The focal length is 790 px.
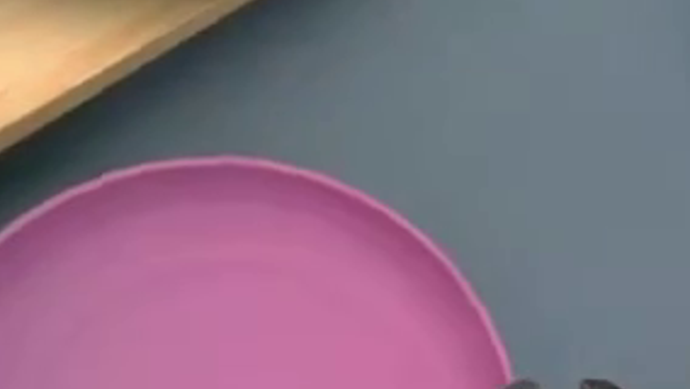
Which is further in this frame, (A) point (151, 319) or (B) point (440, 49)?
(B) point (440, 49)

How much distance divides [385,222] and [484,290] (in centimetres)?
5.6

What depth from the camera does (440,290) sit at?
0.987 feet

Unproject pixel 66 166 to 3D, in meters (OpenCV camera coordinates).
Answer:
(-0.098, -0.009, 0.310)

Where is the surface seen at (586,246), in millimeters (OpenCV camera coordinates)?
(111, 23, 349)

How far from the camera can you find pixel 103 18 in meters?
0.291

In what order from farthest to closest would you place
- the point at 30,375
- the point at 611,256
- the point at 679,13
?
the point at 679,13 → the point at 611,256 → the point at 30,375

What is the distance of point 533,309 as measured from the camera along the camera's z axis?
326 mm

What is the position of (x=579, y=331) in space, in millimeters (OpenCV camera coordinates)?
(101, 59, 327)

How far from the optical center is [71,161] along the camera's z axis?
31.1 cm

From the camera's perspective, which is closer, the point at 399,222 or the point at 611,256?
the point at 399,222

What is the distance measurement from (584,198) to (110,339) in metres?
0.212

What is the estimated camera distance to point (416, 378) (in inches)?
11.55

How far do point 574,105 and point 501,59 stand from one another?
4.3 cm

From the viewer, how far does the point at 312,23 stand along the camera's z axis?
368 mm

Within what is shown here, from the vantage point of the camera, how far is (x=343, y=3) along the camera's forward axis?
14.87 inches

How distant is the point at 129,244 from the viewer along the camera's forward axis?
0.288m

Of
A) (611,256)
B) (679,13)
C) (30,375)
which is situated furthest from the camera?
(679,13)

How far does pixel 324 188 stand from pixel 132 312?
80 millimetres

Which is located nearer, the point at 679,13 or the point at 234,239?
the point at 234,239

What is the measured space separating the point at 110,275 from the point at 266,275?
0.170 feet

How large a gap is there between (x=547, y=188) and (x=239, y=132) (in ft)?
0.453

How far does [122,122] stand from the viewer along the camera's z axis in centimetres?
32.3
